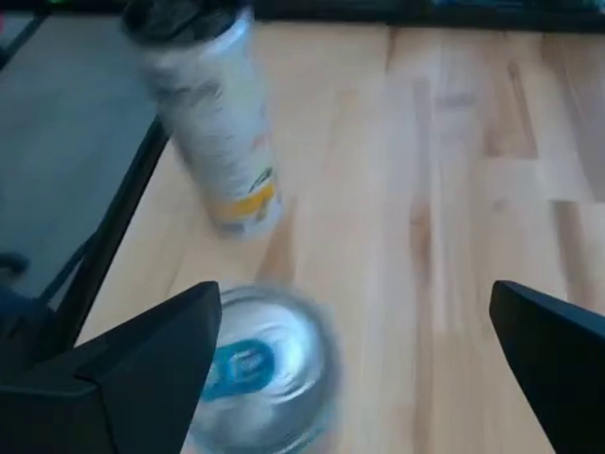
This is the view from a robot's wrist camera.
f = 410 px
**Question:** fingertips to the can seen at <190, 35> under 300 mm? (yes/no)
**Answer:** yes

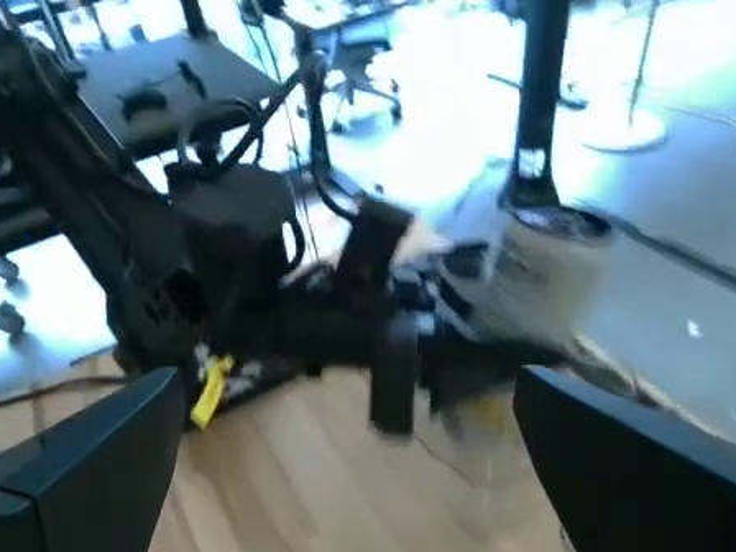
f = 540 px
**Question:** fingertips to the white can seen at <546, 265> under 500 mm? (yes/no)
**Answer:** yes

